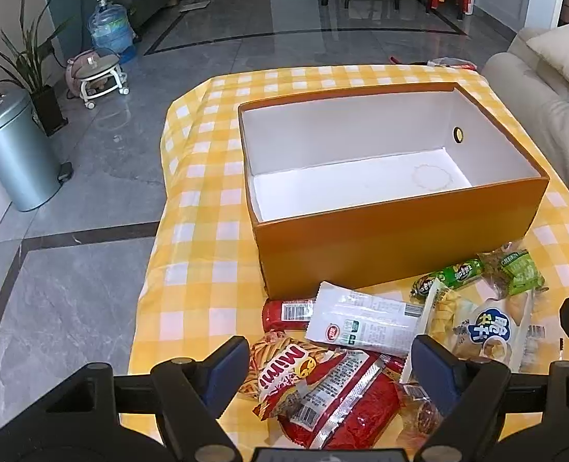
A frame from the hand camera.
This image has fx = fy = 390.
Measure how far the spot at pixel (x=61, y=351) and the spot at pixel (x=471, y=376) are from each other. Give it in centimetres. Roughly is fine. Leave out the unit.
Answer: 98
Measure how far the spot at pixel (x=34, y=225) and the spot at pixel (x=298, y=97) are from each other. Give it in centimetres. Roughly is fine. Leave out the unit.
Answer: 115
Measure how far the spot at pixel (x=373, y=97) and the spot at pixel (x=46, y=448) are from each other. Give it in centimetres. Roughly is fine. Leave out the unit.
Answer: 48
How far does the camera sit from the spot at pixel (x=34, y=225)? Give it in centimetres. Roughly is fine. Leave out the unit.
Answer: 116
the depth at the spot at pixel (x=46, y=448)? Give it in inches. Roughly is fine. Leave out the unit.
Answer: 2
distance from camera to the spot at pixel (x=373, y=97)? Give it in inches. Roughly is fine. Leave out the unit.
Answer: 18
